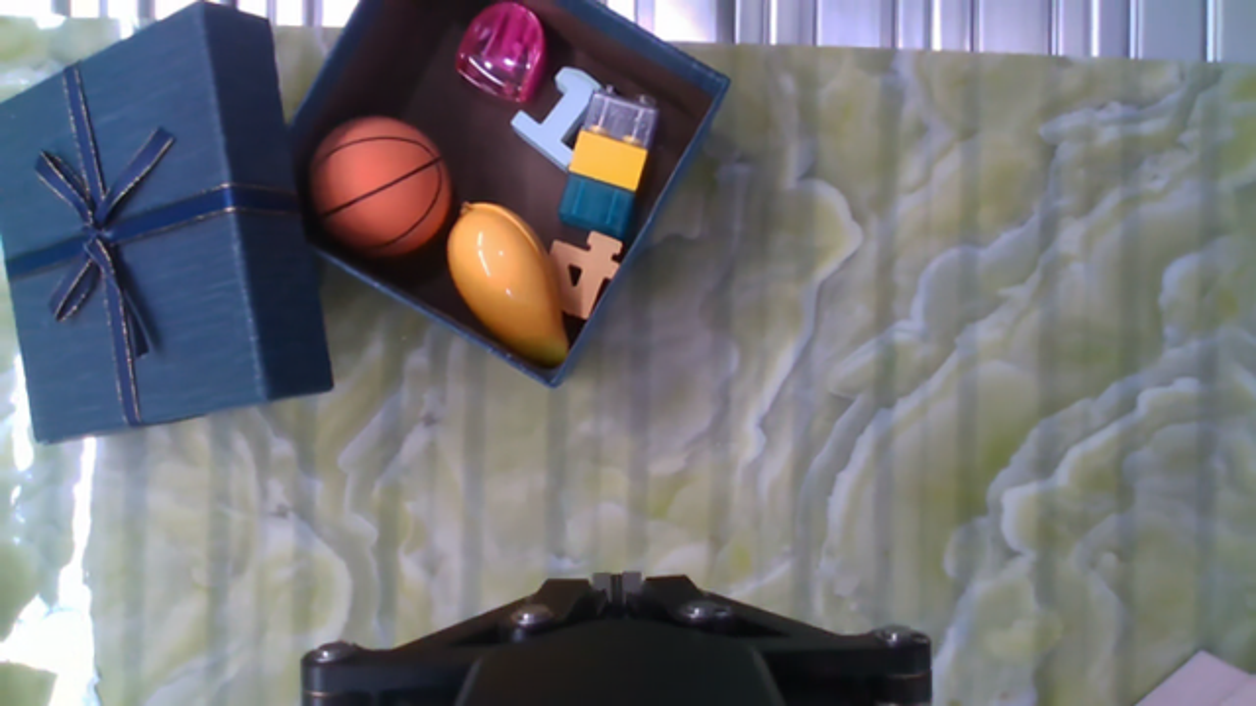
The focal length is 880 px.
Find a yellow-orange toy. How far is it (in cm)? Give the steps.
Pixel: (499, 261)
Opposite edges: (471, 307), (550, 263)
Size in the image = sqrt((550 - 471)^2 + (307 - 263)^2) = 90 px
True size: about 4.1 cm
Depth = focal length * true size / size in the image = 880 * 4.1 / 90 = 40.1 cm
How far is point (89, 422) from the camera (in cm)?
37.6
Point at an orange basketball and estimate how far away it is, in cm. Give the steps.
Pixel: (381, 189)
Opposite edges: (311, 187), (450, 187)
Size in the image = 450 - 311 = 139 px
True size: about 5.7 cm
Depth = focal length * true size / size in the image = 880 * 5.7 / 139 = 36.1 cm
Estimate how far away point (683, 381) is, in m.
0.433
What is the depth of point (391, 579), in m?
0.429
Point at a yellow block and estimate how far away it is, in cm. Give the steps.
Pixel: (609, 159)
Opposite edges: (573, 149), (642, 171)
Size in the image = sqrt((642 - 573)^2 + (171 - 149)^2) = 72 px
True size: about 3.3 cm
Depth = focal length * true size / size in the image = 880 * 3.3 / 72 = 40.3 cm
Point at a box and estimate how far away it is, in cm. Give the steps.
Pixel: (207, 297)
Opposite edges: (123, 41), (186, 416)
Size in the image = sqrt((186 - 123)^2 + (416 - 41)^2) = 380 px
True size: about 14.9 cm
Depth = focal length * true size / size in the image = 880 * 14.9 / 380 = 34.5 cm
